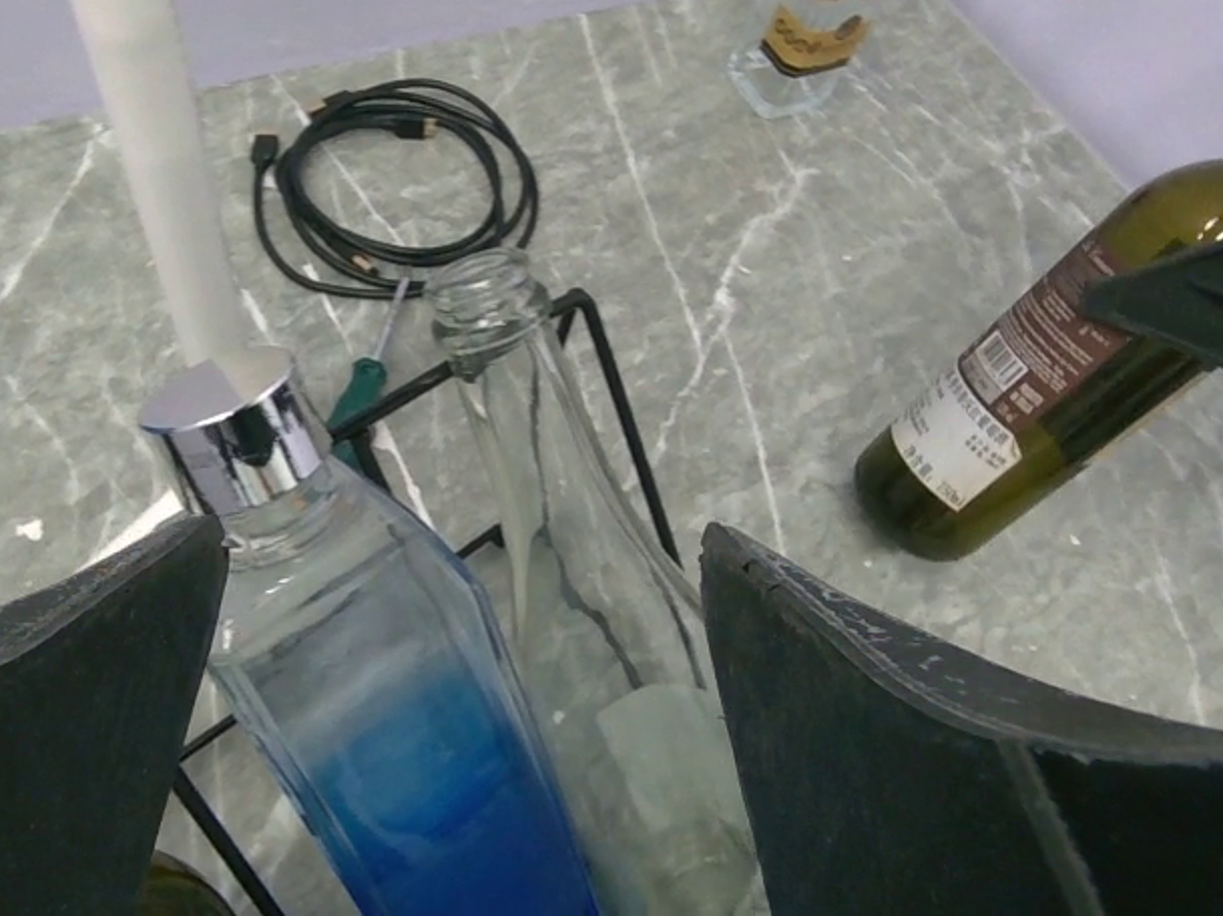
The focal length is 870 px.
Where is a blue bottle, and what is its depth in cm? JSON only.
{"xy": [358, 663], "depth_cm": 18.9}
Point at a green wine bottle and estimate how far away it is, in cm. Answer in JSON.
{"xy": [1057, 382], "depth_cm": 36.8}
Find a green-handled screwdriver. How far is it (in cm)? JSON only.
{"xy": [364, 368], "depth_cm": 46.6}
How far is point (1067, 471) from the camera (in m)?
0.392
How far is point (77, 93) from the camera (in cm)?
53.5
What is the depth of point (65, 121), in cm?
53.8
